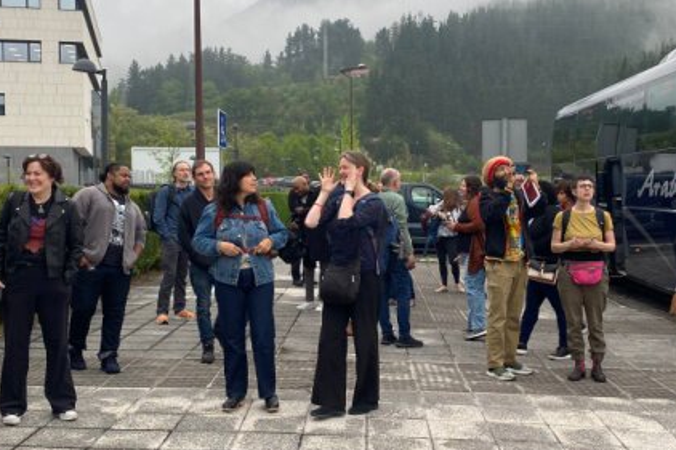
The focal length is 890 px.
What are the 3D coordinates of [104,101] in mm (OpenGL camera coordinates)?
(-4417, 2339, -17065)

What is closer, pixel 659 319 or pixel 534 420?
pixel 534 420

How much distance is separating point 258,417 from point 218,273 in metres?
1.04

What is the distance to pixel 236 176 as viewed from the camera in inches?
249

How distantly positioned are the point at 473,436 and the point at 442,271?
919 cm

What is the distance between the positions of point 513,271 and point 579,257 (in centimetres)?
58

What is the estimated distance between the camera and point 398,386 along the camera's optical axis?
7239 millimetres

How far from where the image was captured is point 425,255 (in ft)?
71.3

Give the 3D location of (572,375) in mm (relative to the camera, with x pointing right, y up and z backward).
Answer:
(2012, -1291, -7521)

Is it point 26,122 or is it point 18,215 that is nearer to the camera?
point 18,215

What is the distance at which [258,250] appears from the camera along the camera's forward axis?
20.2ft

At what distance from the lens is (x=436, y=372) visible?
7.86 m

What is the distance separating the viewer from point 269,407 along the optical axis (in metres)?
6.31

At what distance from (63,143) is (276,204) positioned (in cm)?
1960

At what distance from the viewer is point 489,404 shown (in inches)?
260

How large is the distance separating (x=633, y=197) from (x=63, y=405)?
33.2 ft

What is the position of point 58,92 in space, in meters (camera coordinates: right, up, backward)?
(-15.01, 7.14, -48.43)

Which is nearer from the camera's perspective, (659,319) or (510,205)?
(510,205)

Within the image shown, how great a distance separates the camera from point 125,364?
8.15 meters

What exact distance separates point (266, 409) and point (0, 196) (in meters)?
5.26

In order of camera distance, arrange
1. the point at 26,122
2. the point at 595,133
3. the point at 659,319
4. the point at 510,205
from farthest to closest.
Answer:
the point at 26,122 → the point at 595,133 → the point at 659,319 → the point at 510,205

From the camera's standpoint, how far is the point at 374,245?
616cm

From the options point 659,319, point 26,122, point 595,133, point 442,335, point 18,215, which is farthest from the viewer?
point 26,122
